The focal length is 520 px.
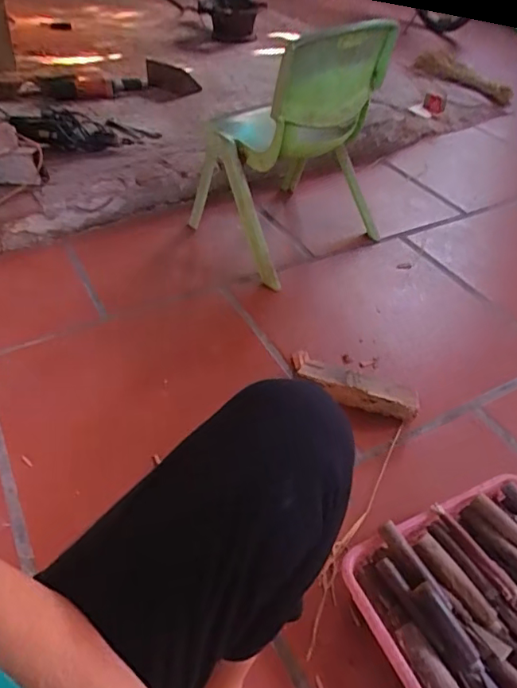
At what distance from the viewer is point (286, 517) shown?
36.6 centimetres

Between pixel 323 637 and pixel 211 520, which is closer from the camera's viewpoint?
pixel 211 520

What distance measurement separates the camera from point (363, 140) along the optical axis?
5.845 ft

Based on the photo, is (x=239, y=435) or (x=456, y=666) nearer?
(x=239, y=435)

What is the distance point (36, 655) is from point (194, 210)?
1.128 metres

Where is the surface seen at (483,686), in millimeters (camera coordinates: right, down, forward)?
(252, 384, 582)

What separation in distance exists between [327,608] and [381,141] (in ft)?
5.218

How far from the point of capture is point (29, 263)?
113.2 centimetres

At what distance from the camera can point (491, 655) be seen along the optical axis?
59.3 cm

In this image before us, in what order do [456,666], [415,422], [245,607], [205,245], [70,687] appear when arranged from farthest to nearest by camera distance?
1. [205,245]
2. [415,422]
3. [456,666]
4. [245,607]
5. [70,687]

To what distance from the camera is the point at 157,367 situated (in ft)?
3.229

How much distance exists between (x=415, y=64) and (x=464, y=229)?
1523 millimetres

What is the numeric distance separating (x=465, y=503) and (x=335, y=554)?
0.197 metres

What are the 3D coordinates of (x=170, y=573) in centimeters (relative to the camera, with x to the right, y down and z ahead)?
(-6.4, 16.9, 38.0)

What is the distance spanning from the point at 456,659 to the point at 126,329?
77.6 centimetres

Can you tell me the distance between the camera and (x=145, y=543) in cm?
38.5

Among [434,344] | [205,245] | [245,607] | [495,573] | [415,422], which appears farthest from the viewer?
[205,245]

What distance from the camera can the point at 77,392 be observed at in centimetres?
96.9

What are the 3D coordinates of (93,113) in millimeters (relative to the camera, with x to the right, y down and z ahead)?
(-461, -645, 1448)

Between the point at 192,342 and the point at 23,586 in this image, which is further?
the point at 192,342

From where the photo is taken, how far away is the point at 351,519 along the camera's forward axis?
77.8 centimetres

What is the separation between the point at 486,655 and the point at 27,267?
106.5 centimetres

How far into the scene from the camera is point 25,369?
94.1 cm
